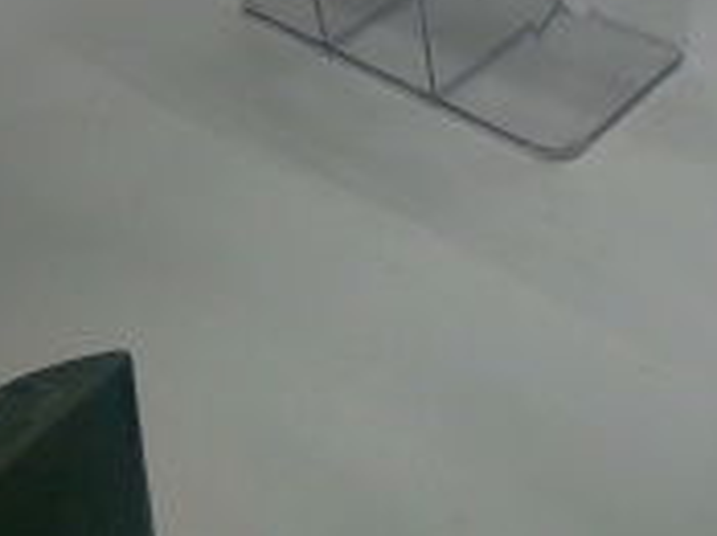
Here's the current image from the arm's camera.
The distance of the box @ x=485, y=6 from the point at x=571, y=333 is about 7.7 centimetres.
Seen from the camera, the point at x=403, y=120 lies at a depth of 23.6 centimetres.
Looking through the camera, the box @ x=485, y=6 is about 20.2 centimetres away.
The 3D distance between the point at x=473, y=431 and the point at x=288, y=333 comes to 4.7 centimetres.
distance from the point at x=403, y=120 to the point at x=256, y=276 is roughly 6.1 centimetres
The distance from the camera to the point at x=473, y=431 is 16.7 centimetres.
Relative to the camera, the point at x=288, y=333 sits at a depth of 19.2 centimetres.
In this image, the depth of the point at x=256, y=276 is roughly 20.5 centimetres.
